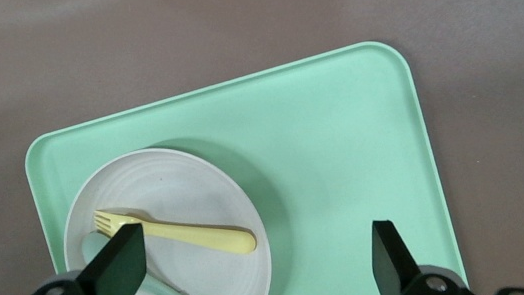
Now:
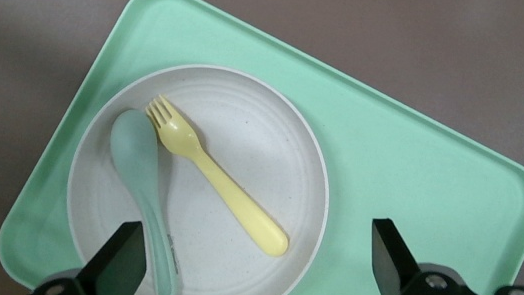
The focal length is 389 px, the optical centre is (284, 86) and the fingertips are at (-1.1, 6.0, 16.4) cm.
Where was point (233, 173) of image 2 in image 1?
[181, 219]
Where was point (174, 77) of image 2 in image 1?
[90, 193]
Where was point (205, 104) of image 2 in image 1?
[127, 190]
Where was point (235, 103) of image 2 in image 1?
[143, 173]
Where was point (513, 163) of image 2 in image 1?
[358, 45]
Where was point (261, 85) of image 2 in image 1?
[140, 153]
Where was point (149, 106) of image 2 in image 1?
[95, 223]
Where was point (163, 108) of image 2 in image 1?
[102, 218]
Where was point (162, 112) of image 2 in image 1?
[103, 221]
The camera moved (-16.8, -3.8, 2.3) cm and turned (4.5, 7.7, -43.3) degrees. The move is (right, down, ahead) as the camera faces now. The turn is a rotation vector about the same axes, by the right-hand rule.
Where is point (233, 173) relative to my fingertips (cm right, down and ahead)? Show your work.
In image 1: (181, 219)
Lens distortion: small
Without the rotation = (181, 219) rotated by (-4.5, -7.7, 43.3) degrees = (43, 123)
Shift in x = 43 − 233 = -190 px
Pixels from centre = 43 − 284 = -241 px
Depth = (focal length × move right − pixels from centre × move ahead) ÷ shift = (389 × (-16.8) − (-241) × 2.3) ÷ (-190) = (-6535.2 − (-554.3)) ÷ (-190) = -5980.9 ÷ (-190) = 31.5 cm
Right of the camera = (x − centre x) × depth ÷ focal length = (233 − 284) × 31.5 ÷ 389 = -4.1 cm
Down from the camera = (y − centre y) × depth ÷ focal length = (173 − 86) × 31.5 ÷ 389 = 7.0 cm
Offset = (right, down, depth) − fingertips = (-4.1, 7.0, 31.5) − (-1.1, 6.0, 16.4) = (-3.0, 1.0, 15.1) cm
Between the fingers? no
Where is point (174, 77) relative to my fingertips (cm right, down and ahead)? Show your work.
In image 1: (90, 193)
Lens distortion: small
Without the rotation = (90, 193) rotated by (-4.5, -7.7, 43.3) degrees = (-13, 34)
Shift in x = -13 − 174 = -187 px
Pixels from centre = -13 − 284 = -297 px
Depth = (focal length × move right − pixels from centre × move ahead) ÷ shift = (389 × (-16.8) − (-297) × 2.3) ÷ (-187) = (-6535.2 − (-683.1)) ÷ (-187) = -5852.1 ÷ (-187) = 31.3 cm
Right of the camera = (x − centre x) × depth ÷ focal length = (174 − 284) × 31.3 ÷ 389 = -8.9 cm
Down from the camera = (y − centre y) × depth ÷ focal length = (77 − 86) × 31.3 ÷ 389 = -0.7 cm
Offset = (right, down, depth) − fingertips = (-8.9, -0.7, 31.3) − (-1.1, 6.0, 16.4) = (-7.8, -6.7, 14.9) cm
Between the fingers? no
